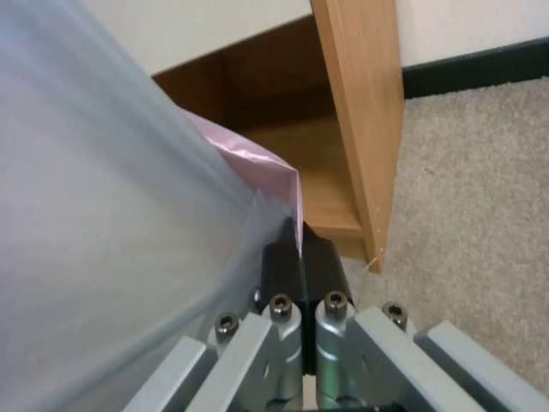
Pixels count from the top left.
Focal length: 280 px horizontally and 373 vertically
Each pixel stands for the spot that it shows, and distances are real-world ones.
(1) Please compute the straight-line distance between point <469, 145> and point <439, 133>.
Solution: ~52mm
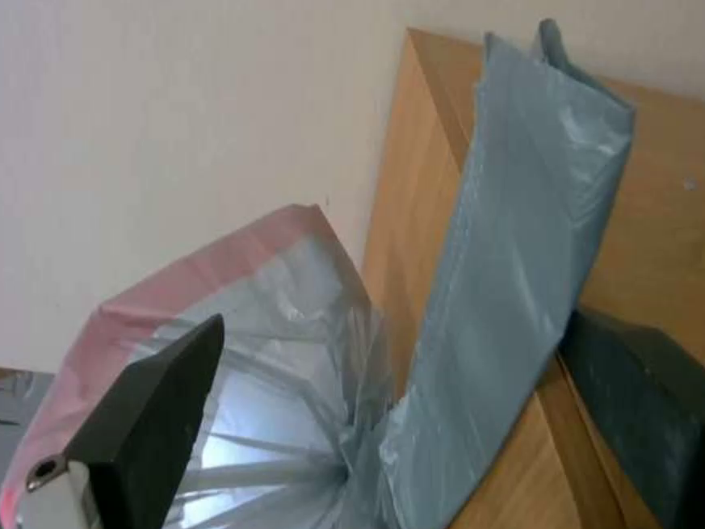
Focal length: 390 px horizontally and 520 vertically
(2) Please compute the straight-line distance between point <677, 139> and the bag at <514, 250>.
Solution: ~259mm
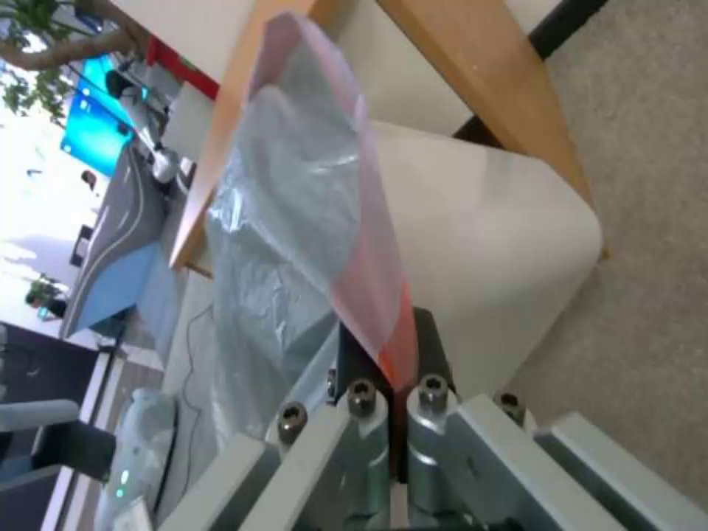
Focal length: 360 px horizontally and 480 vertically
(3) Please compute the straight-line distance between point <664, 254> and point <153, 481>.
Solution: ~1954mm
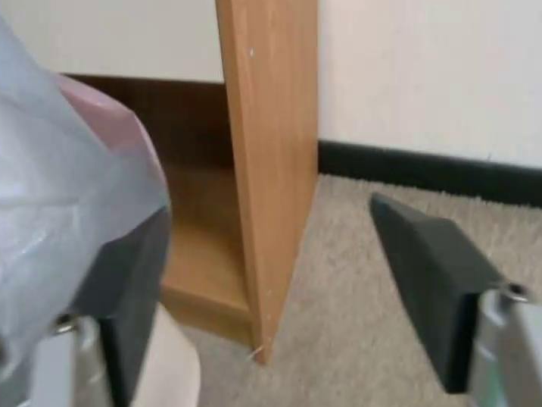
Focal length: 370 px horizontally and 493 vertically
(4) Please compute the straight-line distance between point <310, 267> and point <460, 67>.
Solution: ~334mm
